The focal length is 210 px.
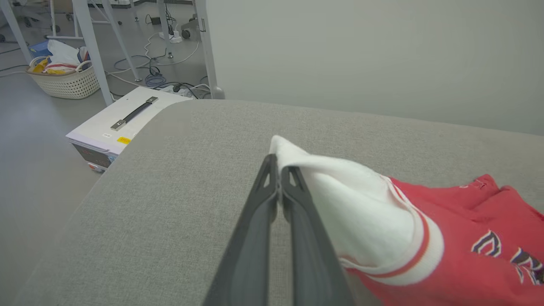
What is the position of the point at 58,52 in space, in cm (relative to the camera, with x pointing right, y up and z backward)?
(-109.7, 48.6, -101.5)

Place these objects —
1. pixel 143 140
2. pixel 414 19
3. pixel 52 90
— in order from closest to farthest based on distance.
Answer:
pixel 143 140 < pixel 414 19 < pixel 52 90

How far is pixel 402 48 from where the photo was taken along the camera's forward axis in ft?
1.79

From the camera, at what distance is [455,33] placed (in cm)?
50.0

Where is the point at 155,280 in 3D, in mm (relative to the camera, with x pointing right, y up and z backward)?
(-124, -144, -216)

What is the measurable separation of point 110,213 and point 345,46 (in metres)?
0.63

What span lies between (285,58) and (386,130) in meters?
0.36

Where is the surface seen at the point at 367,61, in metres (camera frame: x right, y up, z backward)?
(0.274, 0.240, -0.584)

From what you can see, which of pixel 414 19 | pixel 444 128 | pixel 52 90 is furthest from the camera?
pixel 52 90

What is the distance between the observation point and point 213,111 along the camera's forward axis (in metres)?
0.44

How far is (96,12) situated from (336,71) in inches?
107.43

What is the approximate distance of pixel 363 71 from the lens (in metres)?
0.60

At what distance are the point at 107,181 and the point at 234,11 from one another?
1.654 feet

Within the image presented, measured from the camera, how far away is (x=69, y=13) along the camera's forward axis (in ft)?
5.88

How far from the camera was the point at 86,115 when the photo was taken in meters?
0.97

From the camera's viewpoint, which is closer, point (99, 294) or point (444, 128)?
point (99, 294)

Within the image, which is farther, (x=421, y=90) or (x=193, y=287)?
(x=421, y=90)

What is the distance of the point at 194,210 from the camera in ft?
0.89

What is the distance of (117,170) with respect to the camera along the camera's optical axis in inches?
12.93

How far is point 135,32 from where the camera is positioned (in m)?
1.81

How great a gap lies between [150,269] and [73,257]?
100 mm

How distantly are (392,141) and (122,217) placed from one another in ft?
1.47

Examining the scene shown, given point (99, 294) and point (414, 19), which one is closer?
point (99, 294)
